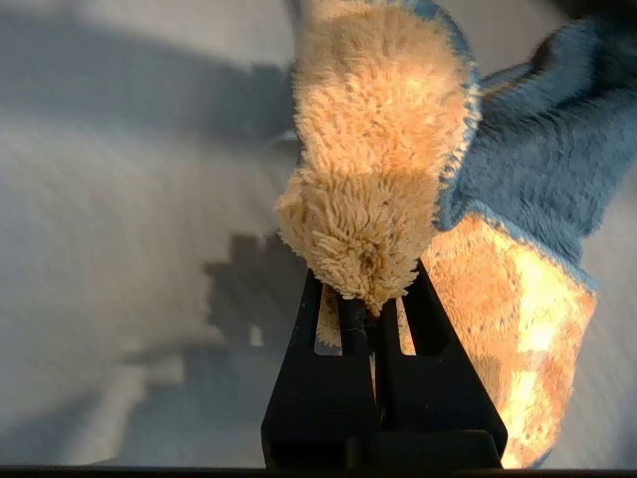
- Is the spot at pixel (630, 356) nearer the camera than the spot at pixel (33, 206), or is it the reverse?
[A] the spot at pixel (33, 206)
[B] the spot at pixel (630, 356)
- [A] the spot at pixel (33, 206)
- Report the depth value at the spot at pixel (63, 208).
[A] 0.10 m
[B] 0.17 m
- [B] 0.17 m
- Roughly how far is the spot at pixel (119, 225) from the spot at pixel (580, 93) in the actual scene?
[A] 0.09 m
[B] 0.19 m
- [B] 0.19 m
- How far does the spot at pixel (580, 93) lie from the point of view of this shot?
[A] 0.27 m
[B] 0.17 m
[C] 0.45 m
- [B] 0.17 m
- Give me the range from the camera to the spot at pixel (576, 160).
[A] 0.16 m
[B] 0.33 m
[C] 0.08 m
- [A] 0.16 m
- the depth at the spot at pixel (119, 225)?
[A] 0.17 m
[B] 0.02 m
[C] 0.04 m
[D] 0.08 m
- [A] 0.17 m
